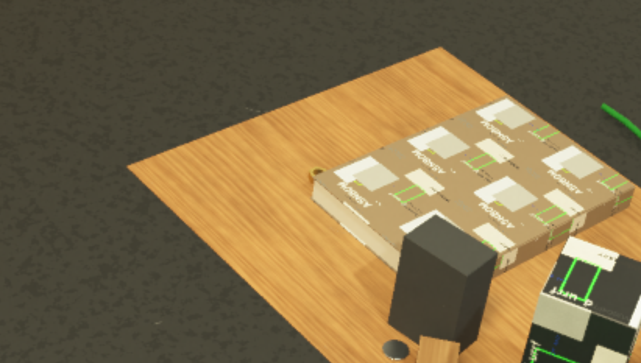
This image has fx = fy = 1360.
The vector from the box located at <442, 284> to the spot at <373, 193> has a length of 0.18 m.
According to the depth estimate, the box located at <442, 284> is 1.05 m from the camera.
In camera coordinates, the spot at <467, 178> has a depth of 1.24 m.
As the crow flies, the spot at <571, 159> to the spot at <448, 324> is 0.29 m.
